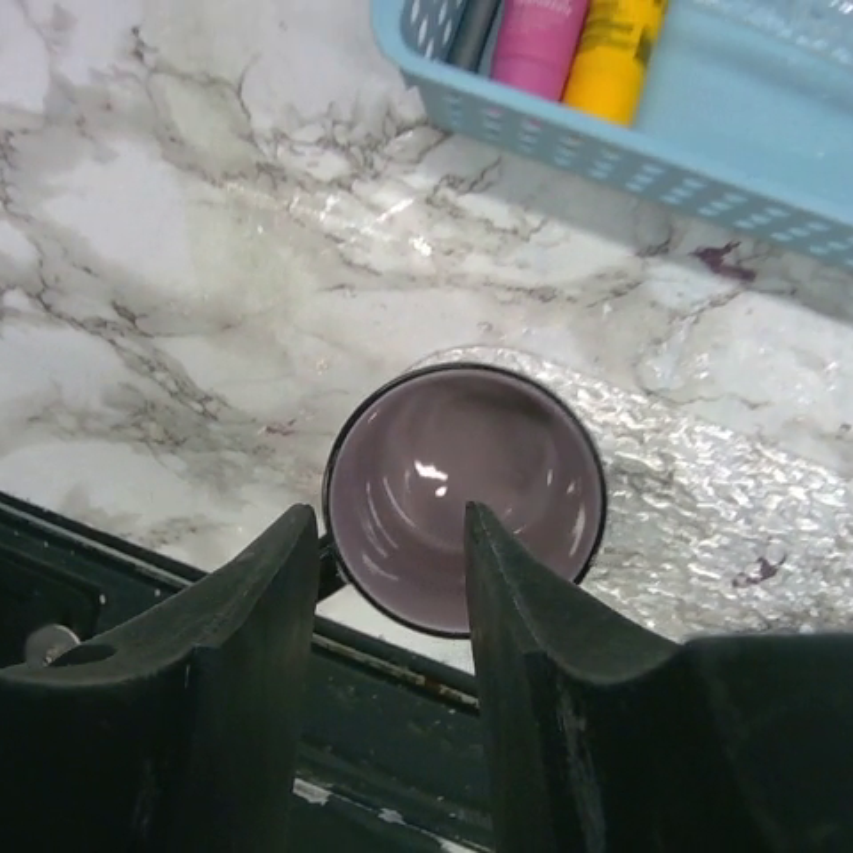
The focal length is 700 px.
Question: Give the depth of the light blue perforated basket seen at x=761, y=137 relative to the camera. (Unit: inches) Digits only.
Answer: 11.1

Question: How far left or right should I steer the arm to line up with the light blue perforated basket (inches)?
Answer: right: 5.8

